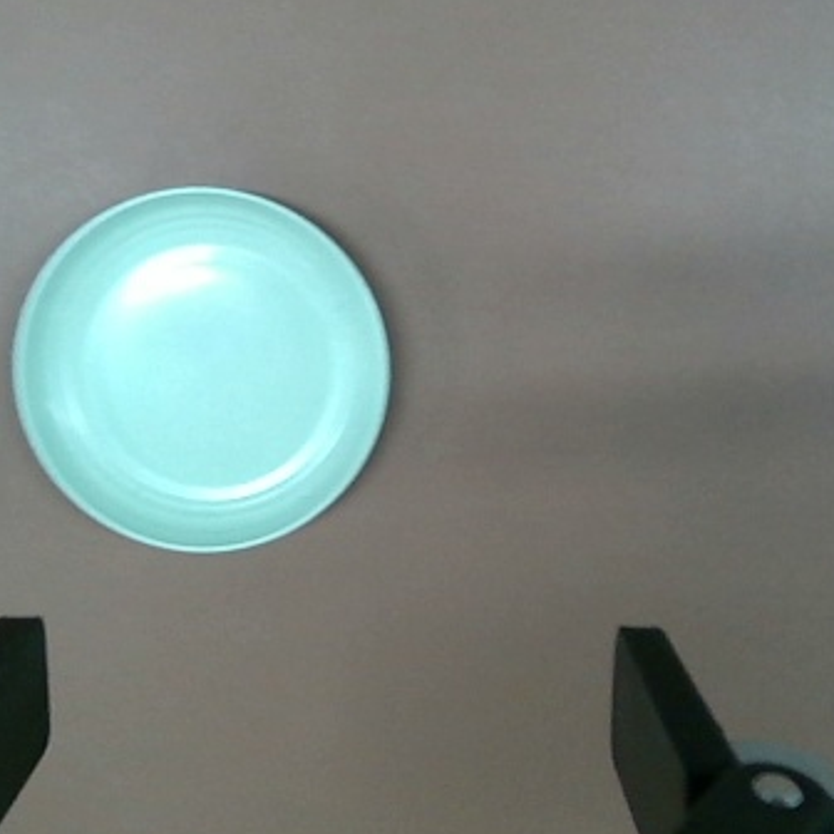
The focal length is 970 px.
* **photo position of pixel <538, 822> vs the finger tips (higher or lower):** lower
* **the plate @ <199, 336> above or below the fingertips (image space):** above
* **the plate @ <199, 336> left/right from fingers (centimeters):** 10 left
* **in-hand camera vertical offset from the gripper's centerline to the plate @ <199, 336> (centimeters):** 2 up
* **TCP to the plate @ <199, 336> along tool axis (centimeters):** 37
